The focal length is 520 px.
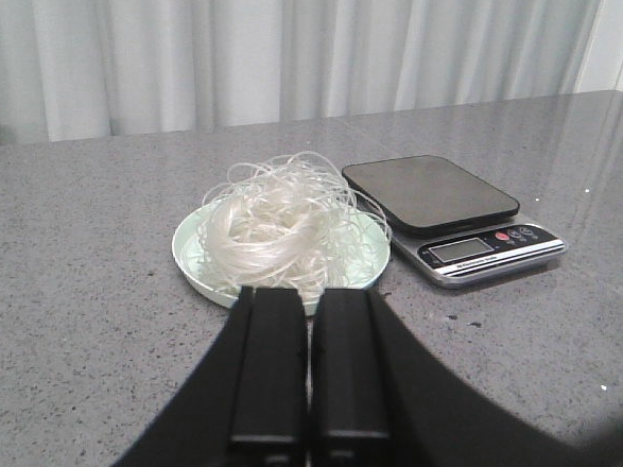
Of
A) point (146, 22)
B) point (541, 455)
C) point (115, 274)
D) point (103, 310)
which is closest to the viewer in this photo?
point (541, 455)

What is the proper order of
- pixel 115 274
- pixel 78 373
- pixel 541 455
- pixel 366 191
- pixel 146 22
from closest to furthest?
pixel 541 455
pixel 78 373
pixel 115 274
pixel 366 191
pixel 146 22

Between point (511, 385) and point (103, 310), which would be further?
point (103, 310)

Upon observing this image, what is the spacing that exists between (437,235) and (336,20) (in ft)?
1.468

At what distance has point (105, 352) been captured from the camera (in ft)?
1.146

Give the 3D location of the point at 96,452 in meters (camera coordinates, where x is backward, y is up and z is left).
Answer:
(-0.285, -0.116, 0.114)

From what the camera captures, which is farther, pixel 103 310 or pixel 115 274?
pixel 115 274

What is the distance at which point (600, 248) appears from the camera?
1.620 ft

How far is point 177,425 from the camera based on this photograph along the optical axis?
2.83 inches

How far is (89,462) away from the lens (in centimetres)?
28.1

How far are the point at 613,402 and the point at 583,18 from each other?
905 mm

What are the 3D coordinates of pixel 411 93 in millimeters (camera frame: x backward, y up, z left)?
(-887, 241, -172)

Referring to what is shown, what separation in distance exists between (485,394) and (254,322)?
0.276 m

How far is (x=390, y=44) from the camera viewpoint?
0.841m

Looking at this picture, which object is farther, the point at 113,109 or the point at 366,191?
the point at 113,109

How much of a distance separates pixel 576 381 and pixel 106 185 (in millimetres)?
483

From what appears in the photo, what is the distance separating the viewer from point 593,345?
37.8cm

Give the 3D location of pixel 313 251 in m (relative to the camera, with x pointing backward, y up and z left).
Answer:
(-0.379, -0.013, -0.002)

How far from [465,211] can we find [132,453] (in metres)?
0.439

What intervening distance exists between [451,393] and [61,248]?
0.448 m

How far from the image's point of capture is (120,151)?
2.183 ft

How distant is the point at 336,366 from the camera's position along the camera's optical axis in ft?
0.295

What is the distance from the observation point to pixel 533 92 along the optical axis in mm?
1022
